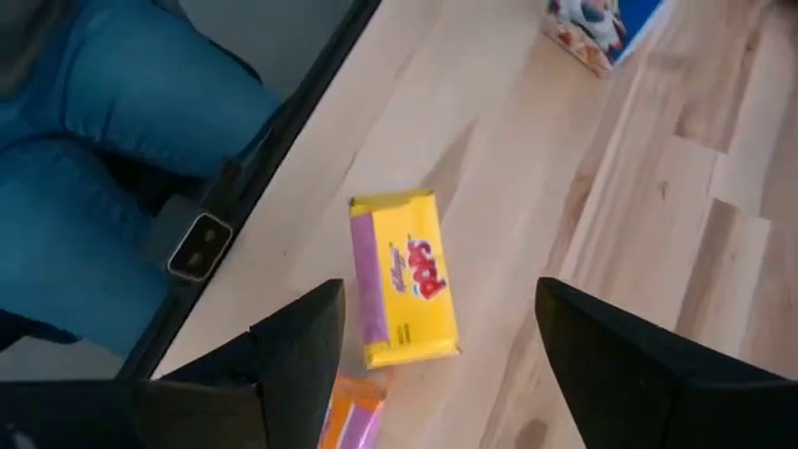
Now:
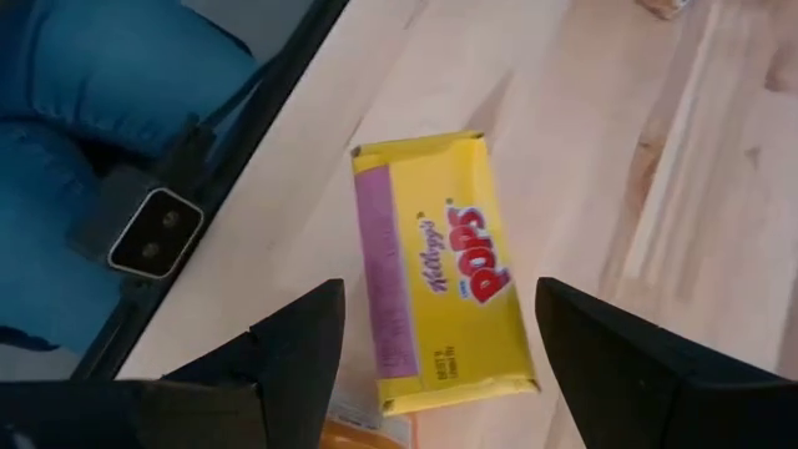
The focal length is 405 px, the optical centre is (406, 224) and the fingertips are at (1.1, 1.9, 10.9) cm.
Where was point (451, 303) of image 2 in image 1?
[407, 298]
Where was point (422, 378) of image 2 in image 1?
[389, 343]
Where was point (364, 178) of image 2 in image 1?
[356, 221]
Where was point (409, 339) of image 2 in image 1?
[382, 319]
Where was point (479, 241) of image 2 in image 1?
[426, 261]
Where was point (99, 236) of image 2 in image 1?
[160, 249]
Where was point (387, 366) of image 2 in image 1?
[369, 335]
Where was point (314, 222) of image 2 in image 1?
[317, 237]
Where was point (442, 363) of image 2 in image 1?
[401, 334]
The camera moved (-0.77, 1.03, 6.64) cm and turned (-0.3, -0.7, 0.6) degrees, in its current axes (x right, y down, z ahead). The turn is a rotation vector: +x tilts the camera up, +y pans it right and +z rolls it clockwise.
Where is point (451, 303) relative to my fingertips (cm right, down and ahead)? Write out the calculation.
Same point in image 1: (407, 298)
Lens distortion: small
Without the rotation = (407, 298) rotated by (0.3, 0.7, -0.6) degrees = (413, 296)
Shift in x = 413 − 451 = -38 px
Pixels from centre = 413 − 406 = 7 px
Depth = (focal length × move right − pixels from centre × move ahead) ÷ shift = (405 × (-0.77) − 7 × 6.64) ÷ (-38) = (-311.85 − 46.48) ÷ (-38) = -358.33 ÷ (-38) = 9.4 cm
Right of the camera = (x − centre x) × depth ÷ focal length = (451 − 406) × 9.4 ÷ 405 = 1.0 cm
Down from the camera = (y − centre y) × depth ÷ focal length = (303 − 224) × 9.4 ÷ 405 = 1.8 cm
Offset = (right, down, depth) − fingertips = (1.0, 1.8, 9.4) − (1.1, 1.9, 10.9) = (-0.1, -0.1, -1.5) cm
Between the fingers? yes
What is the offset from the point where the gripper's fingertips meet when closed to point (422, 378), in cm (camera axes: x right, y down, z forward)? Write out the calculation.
Same point in image 1: (389, 343)
Lens distortion: small
Without the rotation = (389, 343) rotated by (0.3, 0.7, -0.6) degrees = (395, 341)
Shift in y = 341 − 378 = -37 px
Pixels from centre = 341 − 224 = 117 px
Depth = (focal length × move down − pixels from centre × move ahead) ÷ shift = (405 × 1.03 − 117 × 6.64) ÷ (-37) = (417.15 − 776.88) ÷ (-37) = -359.73 ÷ (-37) = 9.7 cm
Right of the camera = (x − centre x) × depth ÷ focal length = (422 − 406) × 9.7 ÷ 405 = 0.4 cm
Down from the camera = (y − centre y) × depth ÷ focal length = (378 − 224) × 9.7 ÷ 405 = 3.7 cm
Offset = (right, down, depth) − fingertips = (0.4, 3.7, 9.7) − (1.1, 1.9, 10.9) = (-0.7, 1.8, -1.2) cm
Between the fingers? maybe
